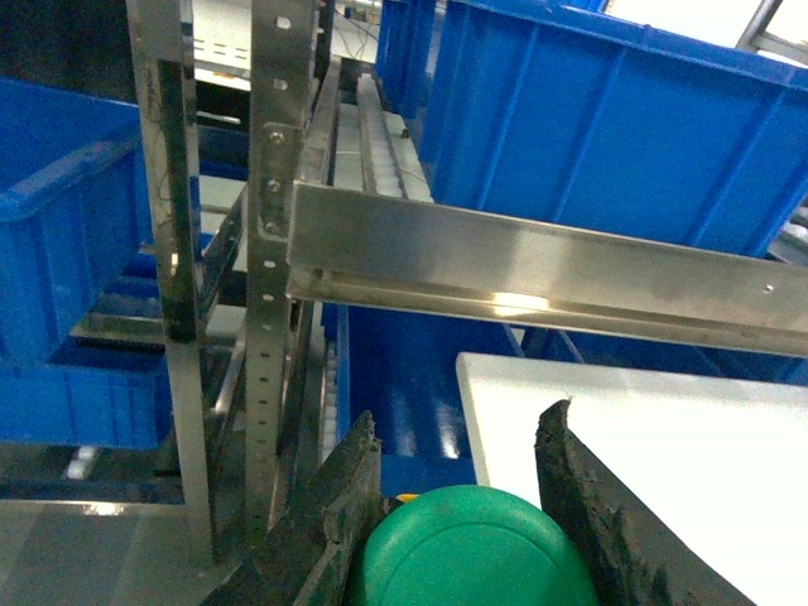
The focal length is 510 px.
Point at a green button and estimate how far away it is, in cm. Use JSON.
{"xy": [470, 556], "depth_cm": 7.2}
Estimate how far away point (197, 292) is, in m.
0.544
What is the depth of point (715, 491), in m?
0.464
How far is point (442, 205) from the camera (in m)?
0.385
